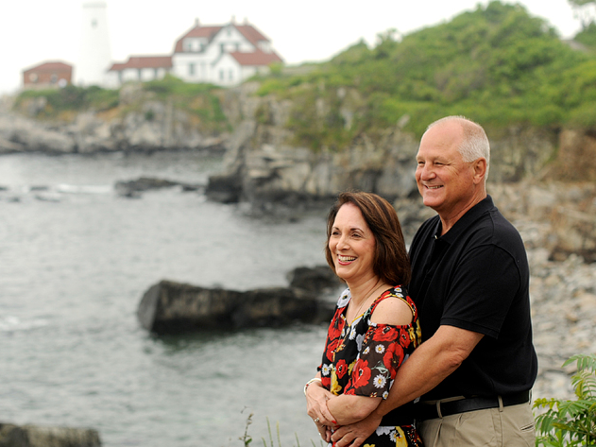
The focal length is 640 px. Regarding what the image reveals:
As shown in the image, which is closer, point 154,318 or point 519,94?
point 154,318

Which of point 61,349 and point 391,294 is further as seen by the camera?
point 61,349

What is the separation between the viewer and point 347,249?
3142 millimetres

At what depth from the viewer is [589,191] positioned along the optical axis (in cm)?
2512

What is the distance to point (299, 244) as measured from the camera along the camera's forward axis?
1267 inches

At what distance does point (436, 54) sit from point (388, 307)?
148ft

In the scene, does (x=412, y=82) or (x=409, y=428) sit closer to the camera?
(x=409, y=428)

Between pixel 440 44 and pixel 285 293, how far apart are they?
1247 inches

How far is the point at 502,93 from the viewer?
3794cm

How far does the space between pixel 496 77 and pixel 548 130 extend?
7.77m

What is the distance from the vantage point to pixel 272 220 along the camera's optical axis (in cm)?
3778

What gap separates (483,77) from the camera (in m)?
40.1

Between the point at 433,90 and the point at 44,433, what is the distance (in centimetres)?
3515

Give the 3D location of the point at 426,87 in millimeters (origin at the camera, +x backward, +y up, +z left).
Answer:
(-42931, 9054, -8504)

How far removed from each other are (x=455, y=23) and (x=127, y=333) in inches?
1535

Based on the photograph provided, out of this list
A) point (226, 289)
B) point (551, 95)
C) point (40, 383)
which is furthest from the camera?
point (551, 95)

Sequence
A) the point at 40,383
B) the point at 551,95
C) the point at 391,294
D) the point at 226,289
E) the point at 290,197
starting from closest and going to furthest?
the point at 391,294 → the point at 40,383 → the point at 226,289 → the point at 551,95 → the point at 290,197

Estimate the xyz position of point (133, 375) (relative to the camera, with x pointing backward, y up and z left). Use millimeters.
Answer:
(-17583, -4229, 4573)

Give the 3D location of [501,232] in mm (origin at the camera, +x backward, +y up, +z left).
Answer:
(-2945, -41, -910)

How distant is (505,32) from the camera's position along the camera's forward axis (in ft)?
141

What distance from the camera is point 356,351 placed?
309cm

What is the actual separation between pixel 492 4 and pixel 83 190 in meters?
35.8

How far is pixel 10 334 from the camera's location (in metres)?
21.1
